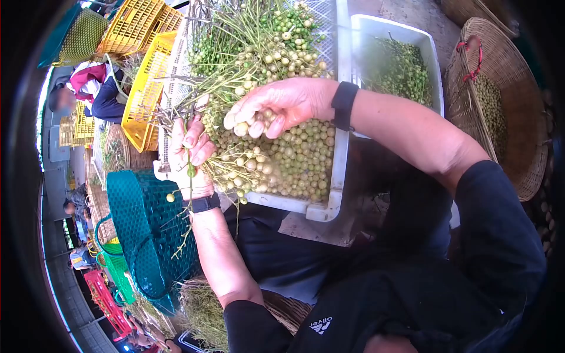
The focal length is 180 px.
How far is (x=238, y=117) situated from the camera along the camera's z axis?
227mm

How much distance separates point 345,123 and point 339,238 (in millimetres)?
575

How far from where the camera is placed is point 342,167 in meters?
0.323

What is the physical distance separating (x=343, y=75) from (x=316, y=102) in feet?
0.413

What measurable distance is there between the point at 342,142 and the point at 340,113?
10.4 centimetres

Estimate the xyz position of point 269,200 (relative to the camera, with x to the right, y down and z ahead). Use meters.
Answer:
(-0.037, 0.057, 0.380)

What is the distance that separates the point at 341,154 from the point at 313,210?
115 millimetres

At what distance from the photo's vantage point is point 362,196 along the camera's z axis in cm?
64.3

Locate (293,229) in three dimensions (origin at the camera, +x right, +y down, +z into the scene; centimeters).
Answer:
(2.7, 23.6, 74.8)

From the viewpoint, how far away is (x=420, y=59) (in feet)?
1.214

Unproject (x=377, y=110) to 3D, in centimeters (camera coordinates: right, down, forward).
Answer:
(10.6, -7.4, 18.5)

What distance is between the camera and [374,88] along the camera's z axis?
1.386ft

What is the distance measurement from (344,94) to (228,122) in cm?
16.0

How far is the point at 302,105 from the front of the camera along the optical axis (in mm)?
234

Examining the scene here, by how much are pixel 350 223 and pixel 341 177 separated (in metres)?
0.412

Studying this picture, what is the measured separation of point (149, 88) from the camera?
2.469 ft

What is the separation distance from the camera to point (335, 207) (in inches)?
12.32

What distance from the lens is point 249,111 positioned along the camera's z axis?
223 mm
